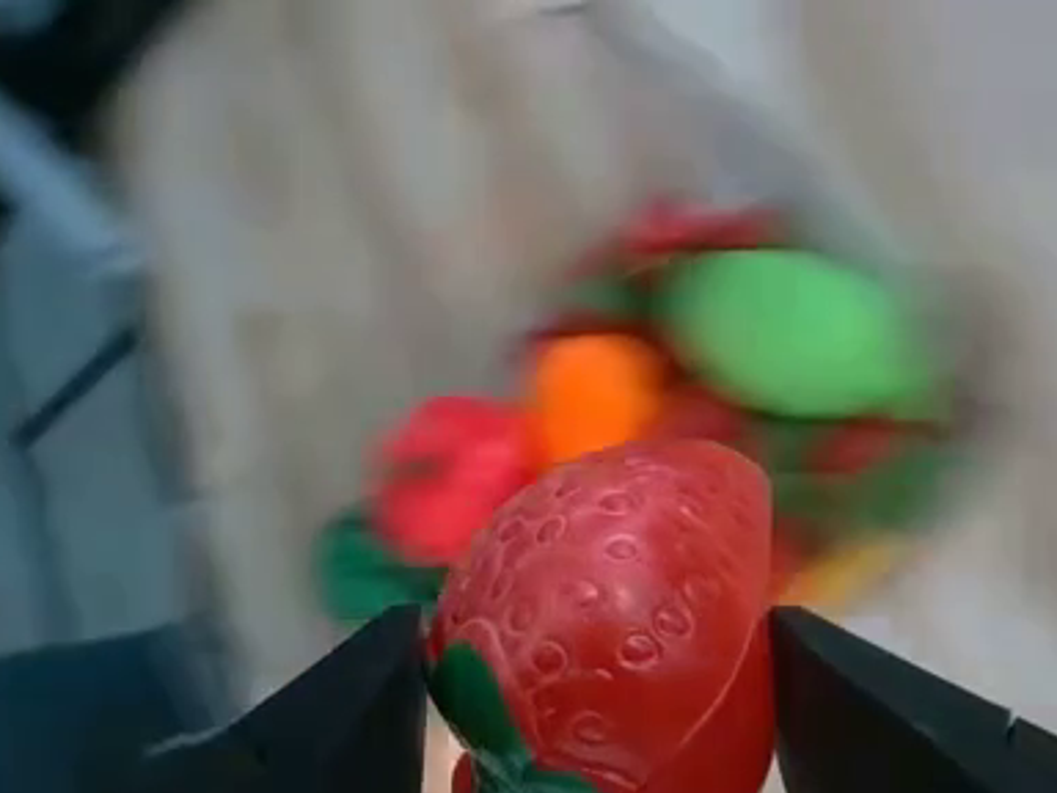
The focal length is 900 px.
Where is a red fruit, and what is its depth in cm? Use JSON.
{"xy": [601, 684], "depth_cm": 8.4}
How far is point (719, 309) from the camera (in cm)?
25.7
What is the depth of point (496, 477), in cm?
30.2
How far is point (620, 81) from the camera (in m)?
0.330
